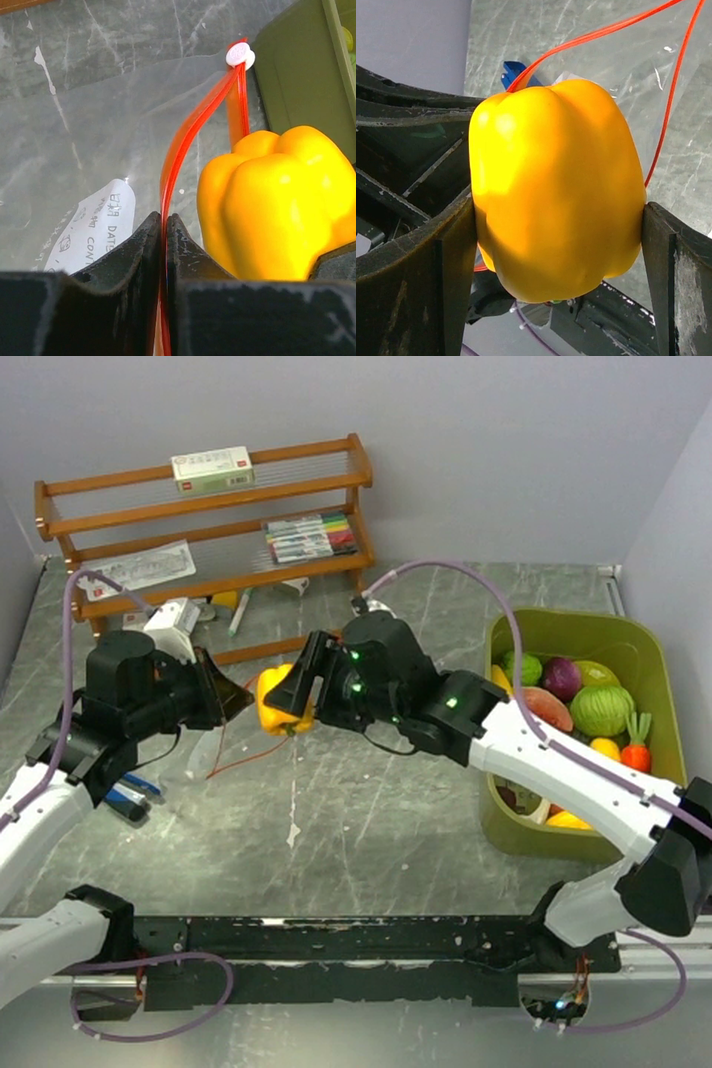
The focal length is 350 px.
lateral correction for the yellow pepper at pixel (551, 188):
Left by 2 mm
